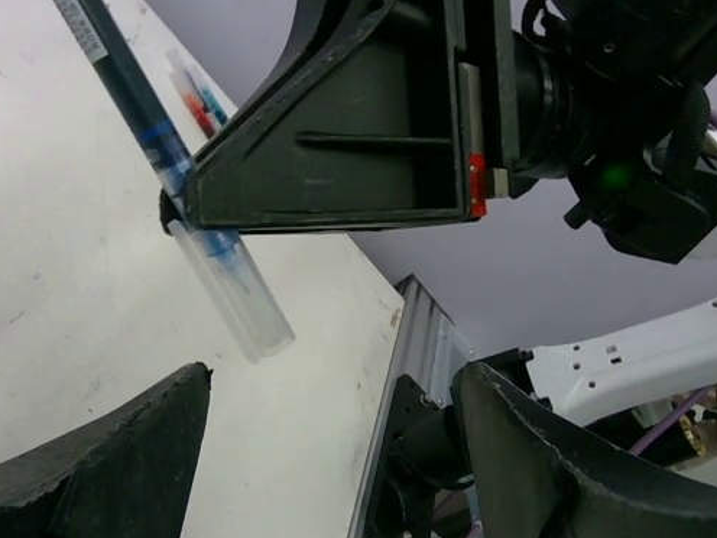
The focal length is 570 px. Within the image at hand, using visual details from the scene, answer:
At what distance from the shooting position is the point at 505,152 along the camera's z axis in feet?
0.580

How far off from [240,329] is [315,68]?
0.072m

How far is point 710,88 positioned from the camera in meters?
0.577

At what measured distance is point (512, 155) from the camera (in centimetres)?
17.9

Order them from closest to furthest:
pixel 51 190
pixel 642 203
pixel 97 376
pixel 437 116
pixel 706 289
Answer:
pixel 437 116, pixel 642 203, pixel 97 376, pixel 51 190, pixel 706 289

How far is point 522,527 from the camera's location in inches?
3.76

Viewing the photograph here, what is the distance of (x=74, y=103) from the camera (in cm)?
44.9

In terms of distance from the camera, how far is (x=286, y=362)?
18.99 inches

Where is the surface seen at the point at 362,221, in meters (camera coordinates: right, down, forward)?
(0.001, -0.013, 0.161)

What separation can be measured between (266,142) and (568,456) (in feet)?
0.337

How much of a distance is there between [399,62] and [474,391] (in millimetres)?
101

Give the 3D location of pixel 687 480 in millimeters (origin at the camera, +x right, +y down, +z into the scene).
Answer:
(46, 29, 76)

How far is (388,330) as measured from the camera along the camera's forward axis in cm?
65.3

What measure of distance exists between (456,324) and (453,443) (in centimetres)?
34.2

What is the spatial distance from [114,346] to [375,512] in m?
0.239

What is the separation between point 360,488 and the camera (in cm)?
46.7

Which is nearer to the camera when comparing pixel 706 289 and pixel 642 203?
pixel 642 203

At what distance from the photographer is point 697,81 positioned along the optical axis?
22.7 cm

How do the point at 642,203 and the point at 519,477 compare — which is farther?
the point at 642,203

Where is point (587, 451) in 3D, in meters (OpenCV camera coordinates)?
(0.037, 0.029, 0.088)

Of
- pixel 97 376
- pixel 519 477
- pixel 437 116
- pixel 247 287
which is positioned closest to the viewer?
pixel 519 477

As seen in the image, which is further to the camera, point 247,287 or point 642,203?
point 642,203

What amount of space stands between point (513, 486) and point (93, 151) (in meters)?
0.428
